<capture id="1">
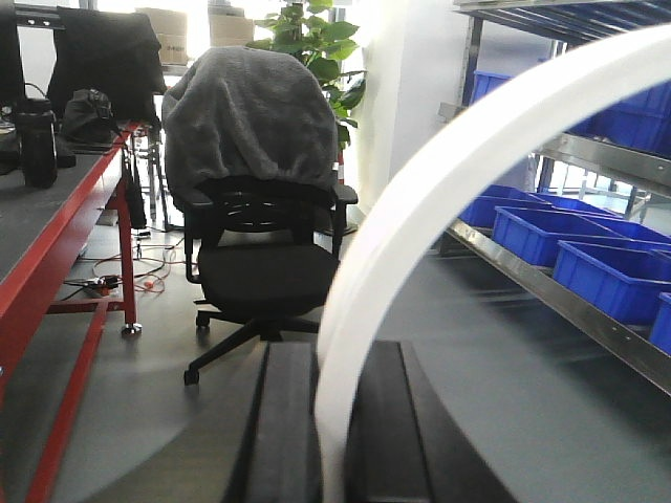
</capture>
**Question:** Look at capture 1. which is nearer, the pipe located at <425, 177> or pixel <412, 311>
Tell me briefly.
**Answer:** Going with the pipe located at <425, 177>.

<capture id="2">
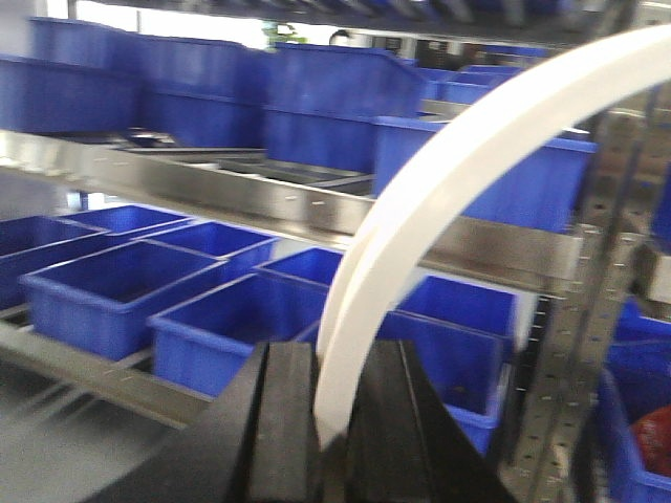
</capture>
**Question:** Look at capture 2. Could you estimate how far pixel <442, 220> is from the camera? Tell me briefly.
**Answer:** Looks like 0.08 m.

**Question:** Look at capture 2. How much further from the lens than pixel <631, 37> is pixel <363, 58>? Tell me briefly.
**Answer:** Estimated 1.31 m.

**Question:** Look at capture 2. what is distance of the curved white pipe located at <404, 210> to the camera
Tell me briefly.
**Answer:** Its depth is about 0.09 m.

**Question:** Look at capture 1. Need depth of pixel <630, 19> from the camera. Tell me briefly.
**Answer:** Pixel <630, 19> sits about 2.02 m away.

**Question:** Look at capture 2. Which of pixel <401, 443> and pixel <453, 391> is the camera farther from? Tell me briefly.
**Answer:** Probably pixel <453, 391>.

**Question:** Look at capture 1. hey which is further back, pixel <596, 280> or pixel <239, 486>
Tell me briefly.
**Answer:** Probably pixel <596, 280>.

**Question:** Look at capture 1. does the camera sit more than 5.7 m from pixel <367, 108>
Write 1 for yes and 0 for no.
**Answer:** 0

